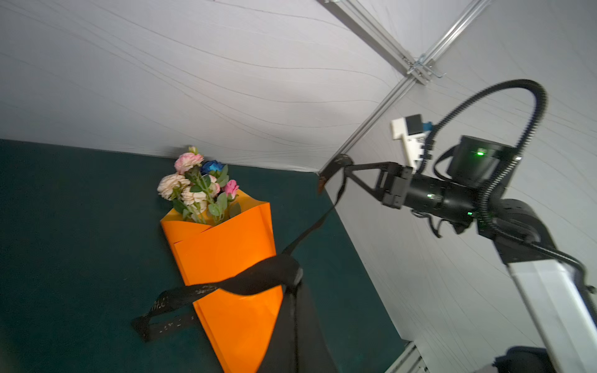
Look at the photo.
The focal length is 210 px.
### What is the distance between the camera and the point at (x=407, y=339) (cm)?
About 72.8 centimeters

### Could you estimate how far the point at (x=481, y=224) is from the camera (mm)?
About 294 millimeters

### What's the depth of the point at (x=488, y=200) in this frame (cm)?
About 28.7 centimeters

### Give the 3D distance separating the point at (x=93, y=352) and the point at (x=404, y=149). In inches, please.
About 23.4 inches

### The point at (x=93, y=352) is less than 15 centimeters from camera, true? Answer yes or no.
No

